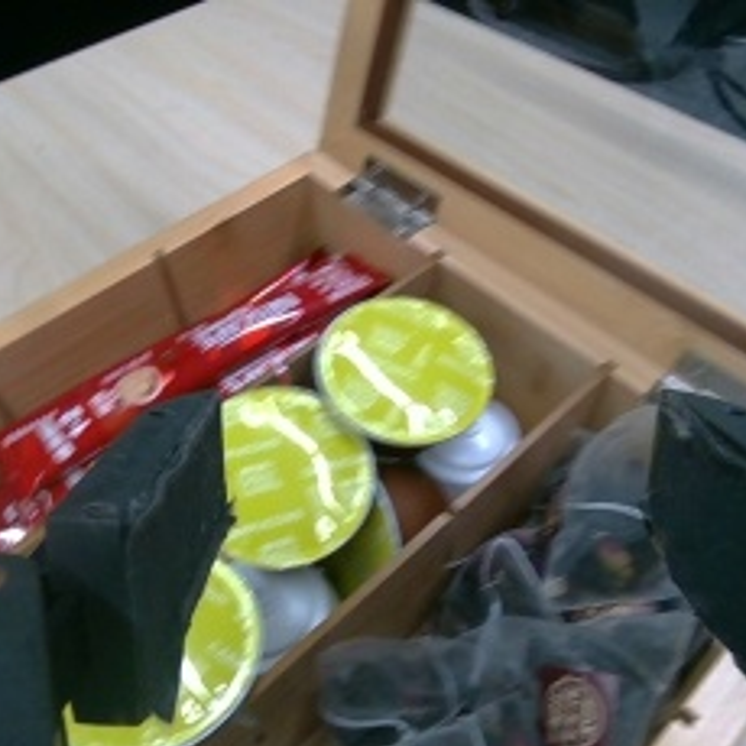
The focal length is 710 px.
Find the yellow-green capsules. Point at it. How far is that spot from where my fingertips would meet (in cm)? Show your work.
Where the fingertips would meet: at (430, 429), depth ≈ 11.2 cm
Yellow-green capsules: at (403, 371), depth ≈ 21.2 cm
Ahead = object depth − fingertip depth = 21.2 − 11.2 = 10.0 cm
Right of the fingertips ≈ 0.0 cm
Down from the fingertips ≈ -1.2 cm
Distance = √(ahead² + right² + down²) = √(10.0² + 0.0² + (-1.2)²) = 10.1 cm
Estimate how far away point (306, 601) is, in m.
0.189
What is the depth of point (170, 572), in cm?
7.4
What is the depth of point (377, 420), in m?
0.203
